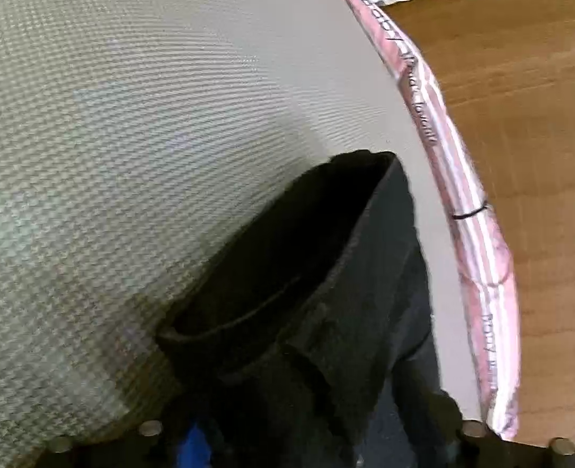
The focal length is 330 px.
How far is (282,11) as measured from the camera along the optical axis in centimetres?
22.9

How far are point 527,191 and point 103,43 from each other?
738 millimetres

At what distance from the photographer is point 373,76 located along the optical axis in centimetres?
38.0

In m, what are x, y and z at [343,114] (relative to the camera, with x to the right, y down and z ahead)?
(0.046, -0.104, 0.266)

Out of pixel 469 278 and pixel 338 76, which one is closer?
pixel 338 76

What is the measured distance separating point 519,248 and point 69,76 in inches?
31.22

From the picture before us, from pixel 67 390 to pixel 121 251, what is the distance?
0.152ft

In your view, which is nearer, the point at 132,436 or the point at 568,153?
the point at 132,436

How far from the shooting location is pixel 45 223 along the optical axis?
2.99 inches

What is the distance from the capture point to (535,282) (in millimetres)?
601

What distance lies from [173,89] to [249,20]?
0.10 m

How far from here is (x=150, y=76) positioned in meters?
0.12

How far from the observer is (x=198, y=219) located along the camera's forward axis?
124mm

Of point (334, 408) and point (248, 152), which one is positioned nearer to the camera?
point (334, 408)

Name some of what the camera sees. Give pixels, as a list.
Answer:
- waistband (310, 344)

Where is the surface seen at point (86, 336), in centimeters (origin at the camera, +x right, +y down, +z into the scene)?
(-5.9, 2.7, 7.8)

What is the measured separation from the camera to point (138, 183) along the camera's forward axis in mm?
106

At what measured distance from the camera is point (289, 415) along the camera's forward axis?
74mm
